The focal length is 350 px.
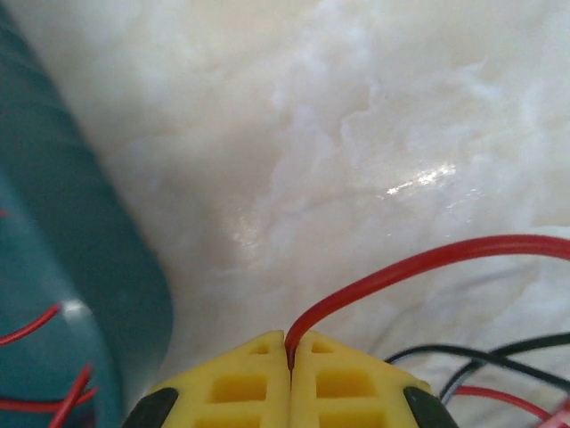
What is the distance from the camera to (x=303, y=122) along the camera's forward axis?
0.439 ft

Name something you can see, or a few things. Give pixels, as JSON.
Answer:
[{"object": "red cable", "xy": [401, 272]}]

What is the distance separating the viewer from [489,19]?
124 millimetres

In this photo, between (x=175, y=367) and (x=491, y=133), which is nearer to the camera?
(x=491, y=133)

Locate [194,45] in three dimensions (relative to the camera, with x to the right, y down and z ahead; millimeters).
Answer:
(-35, -66, 133)

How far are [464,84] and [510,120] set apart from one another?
0.86 inches

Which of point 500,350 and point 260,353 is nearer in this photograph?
point 260,353

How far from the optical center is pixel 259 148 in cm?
13.6

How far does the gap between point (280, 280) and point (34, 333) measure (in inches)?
4.32

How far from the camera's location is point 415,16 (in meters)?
0.126

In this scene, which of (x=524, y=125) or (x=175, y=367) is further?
(x=175, y=367)

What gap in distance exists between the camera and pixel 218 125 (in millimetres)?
136

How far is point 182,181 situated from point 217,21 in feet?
0.204

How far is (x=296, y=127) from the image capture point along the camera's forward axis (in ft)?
0.440

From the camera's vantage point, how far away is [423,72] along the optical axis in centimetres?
12.8

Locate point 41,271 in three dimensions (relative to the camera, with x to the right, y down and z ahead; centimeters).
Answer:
(-5.4, 1.2, 7.7)

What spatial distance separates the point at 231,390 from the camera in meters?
0.071

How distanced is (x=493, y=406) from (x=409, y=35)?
149 mm
